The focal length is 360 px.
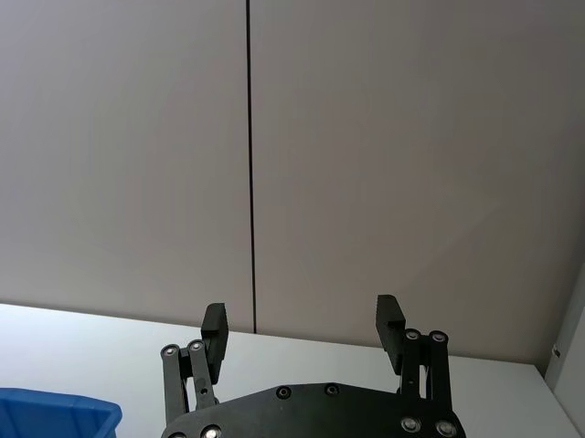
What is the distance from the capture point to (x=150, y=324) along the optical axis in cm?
59.4

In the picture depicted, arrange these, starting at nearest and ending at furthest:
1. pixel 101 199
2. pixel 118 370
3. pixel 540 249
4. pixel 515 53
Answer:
pixel 515 53 < pixel 540 249 < pixel 118 370 < pixel 101 199

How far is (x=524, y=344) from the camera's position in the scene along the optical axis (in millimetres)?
520

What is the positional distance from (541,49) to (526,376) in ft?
1.415

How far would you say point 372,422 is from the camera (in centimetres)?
10.2

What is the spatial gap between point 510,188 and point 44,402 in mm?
579

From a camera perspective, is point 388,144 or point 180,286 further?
point 180,286

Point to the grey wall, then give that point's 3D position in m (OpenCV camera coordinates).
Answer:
[384, 155], at (0.119, -0.082, 0.458)

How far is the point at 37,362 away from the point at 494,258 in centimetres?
65.8

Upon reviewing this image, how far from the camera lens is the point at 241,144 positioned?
0.486m

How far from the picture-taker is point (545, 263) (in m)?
0.472

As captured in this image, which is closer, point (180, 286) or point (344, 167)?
point (344, 167)

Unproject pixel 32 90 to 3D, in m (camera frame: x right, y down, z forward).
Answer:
(-0.366, -0.183, 0.505)

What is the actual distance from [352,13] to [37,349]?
0.638 metres

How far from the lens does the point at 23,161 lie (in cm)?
54.9

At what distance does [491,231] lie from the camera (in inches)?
18.48

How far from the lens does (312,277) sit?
0.540 m

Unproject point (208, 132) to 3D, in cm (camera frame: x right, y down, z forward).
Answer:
(-11.1, -11.8, 48.7)
